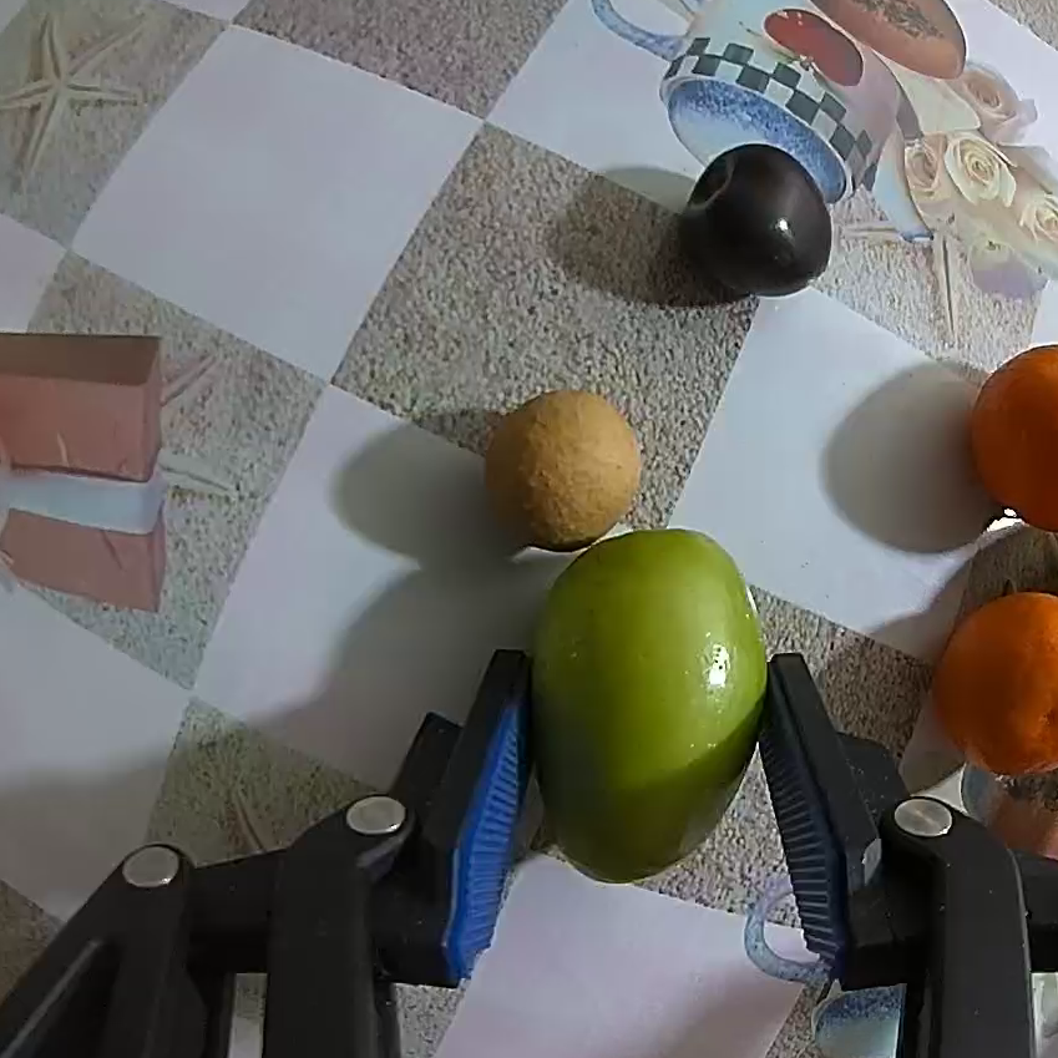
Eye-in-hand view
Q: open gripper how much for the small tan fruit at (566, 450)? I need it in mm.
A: 24
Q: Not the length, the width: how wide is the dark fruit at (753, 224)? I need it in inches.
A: 1.1
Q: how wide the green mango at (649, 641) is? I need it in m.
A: 0.033
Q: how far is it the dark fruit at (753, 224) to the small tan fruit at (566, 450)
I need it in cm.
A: 5.3
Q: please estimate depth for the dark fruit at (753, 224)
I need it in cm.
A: 13.0
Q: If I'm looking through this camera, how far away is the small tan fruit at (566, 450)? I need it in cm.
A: 11.4
